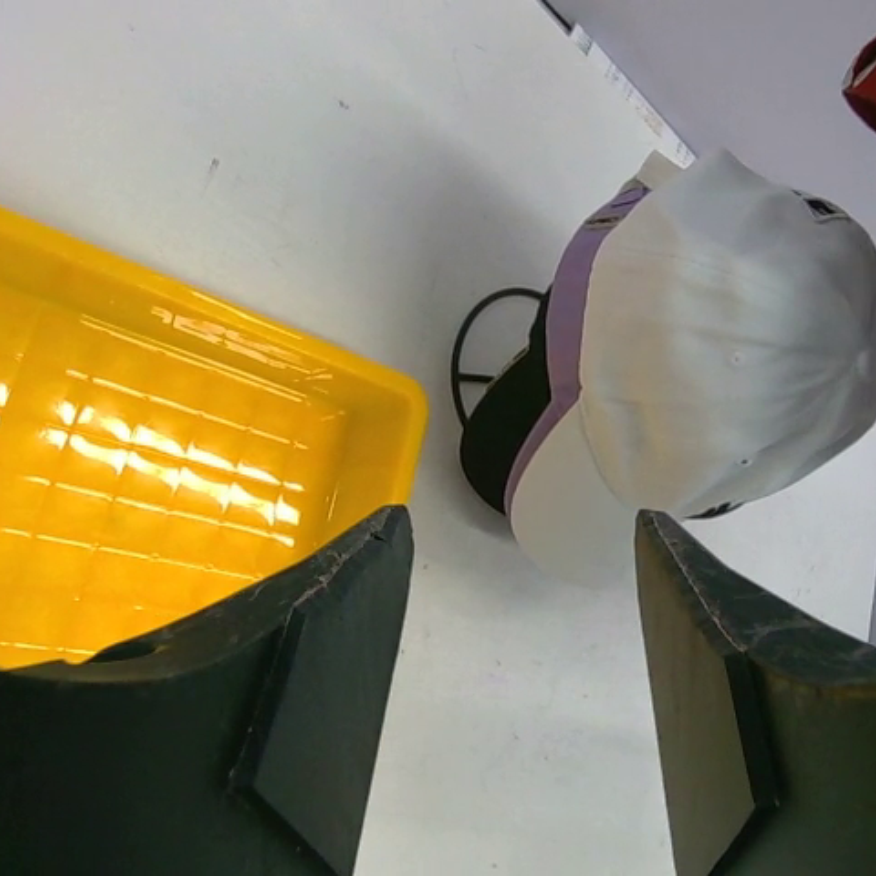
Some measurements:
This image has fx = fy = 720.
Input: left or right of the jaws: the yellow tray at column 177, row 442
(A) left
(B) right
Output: A
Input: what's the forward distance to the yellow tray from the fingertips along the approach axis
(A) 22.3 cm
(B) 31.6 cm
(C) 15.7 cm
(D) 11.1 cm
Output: C
